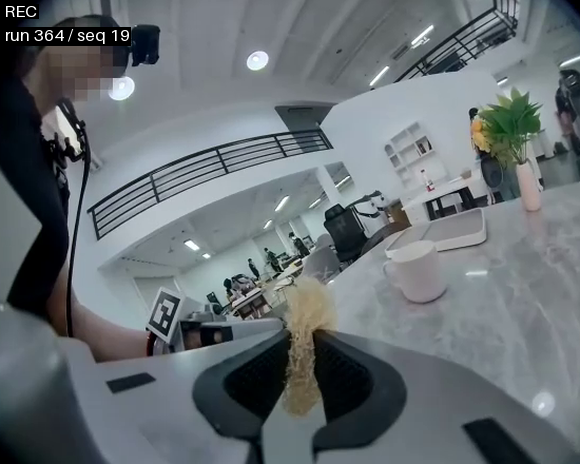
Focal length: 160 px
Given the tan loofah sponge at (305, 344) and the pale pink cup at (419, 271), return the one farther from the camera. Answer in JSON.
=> {"value": "pale pink cup"}
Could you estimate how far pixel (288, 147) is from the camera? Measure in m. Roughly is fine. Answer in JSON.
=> {"value_m": 3.9}
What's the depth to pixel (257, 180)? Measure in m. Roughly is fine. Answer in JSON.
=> {"value_m": 3.3}
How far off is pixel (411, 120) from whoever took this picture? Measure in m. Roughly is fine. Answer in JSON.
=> {"value_m": 2.2}
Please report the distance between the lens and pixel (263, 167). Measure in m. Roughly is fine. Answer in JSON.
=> {"value_m": 3.4}
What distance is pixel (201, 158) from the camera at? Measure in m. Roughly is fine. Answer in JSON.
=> {"value_m": 3.1}
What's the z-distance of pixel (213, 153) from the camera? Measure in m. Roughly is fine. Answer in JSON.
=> {"value_m": 3.2}
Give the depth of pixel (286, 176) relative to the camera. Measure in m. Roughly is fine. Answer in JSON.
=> {"value_m": 3.6}
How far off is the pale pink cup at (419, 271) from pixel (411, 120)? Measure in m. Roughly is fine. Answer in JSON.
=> {"value_m": 3.6}
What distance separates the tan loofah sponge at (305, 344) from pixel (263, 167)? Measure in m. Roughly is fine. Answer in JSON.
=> {"value_m": 3.7}
